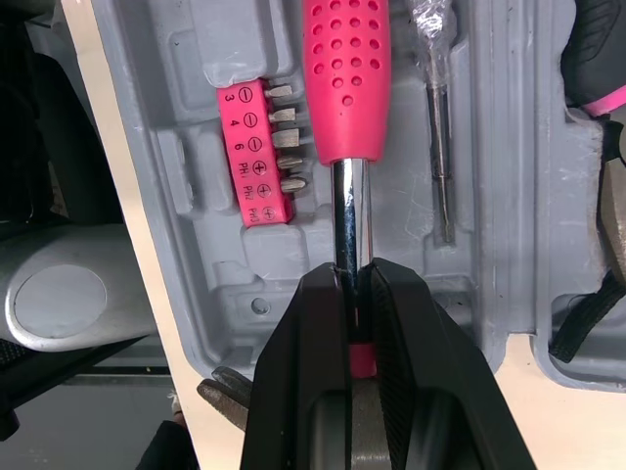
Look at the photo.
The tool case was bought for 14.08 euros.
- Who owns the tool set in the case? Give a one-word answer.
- Unknown
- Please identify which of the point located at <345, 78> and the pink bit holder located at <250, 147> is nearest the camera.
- That would be the point located at <345, 78>.
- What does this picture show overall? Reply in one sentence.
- A black gripper reaches over a grey plastic tool case that holds pink-handled and other hand tools along with a pink holder of driver bits.
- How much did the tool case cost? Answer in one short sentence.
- The tool case cost 14.08 euros.
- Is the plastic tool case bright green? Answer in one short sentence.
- No, the case is not bright green.
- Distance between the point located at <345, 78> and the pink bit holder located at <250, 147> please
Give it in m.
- Somewhere around 0.050 m.
